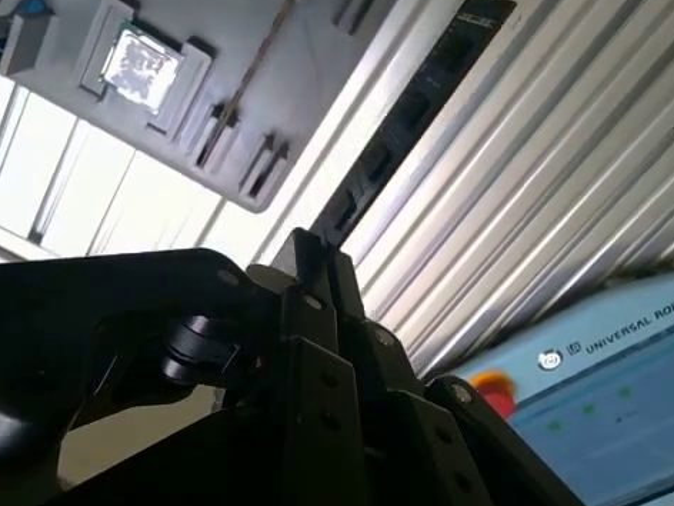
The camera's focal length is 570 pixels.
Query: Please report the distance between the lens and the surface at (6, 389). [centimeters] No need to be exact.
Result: Approximately 6cm
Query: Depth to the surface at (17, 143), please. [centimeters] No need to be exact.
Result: Approximately 35cm
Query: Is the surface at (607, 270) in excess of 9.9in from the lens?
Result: Yep
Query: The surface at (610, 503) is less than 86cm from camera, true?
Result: Yep
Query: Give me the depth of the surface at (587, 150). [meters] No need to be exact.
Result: Approximately 0.37m
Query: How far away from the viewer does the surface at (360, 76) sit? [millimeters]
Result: Approximately 343mm
